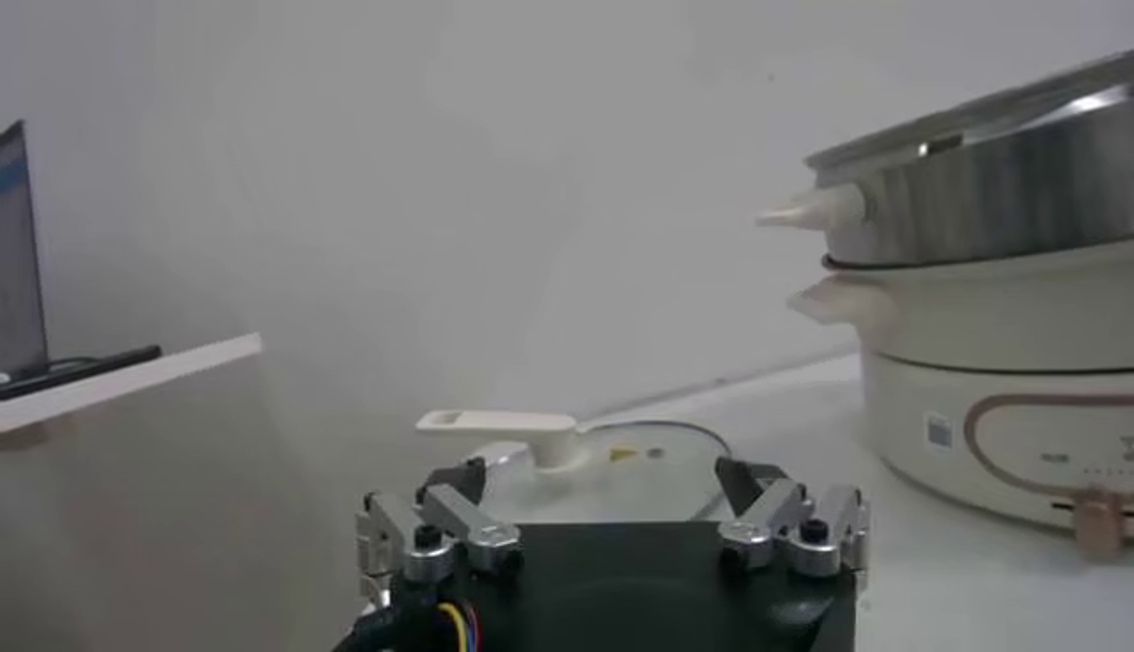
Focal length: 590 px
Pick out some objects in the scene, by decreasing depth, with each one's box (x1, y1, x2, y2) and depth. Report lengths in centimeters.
1. laptop: [0, 122, 161, 400]; 55.8 cm
2. white electric cooker: [758, 53, 1134, 560]; 27.2 cm
3. stainless steel steamer pot: [762, 51, 1134, 268]; 24.5 cm

